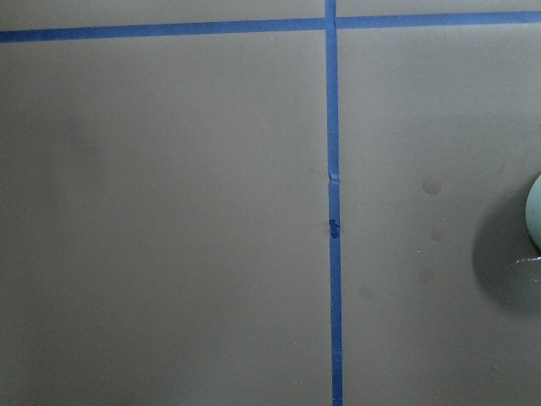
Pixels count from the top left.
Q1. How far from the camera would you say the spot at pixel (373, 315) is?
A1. It's roughly 36.6 cm from the lens.

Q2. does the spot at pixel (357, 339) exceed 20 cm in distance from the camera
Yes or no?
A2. Yes.

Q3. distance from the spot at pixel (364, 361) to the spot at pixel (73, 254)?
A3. They're about 28.9 cm apart.

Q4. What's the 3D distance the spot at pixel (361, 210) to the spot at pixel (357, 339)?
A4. 12.2 cm or so.

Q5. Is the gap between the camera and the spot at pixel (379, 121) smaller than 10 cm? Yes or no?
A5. No.

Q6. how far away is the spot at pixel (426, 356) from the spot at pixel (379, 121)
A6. My estimate is 22.4 cm.

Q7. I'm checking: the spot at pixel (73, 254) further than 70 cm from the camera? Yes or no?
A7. No.

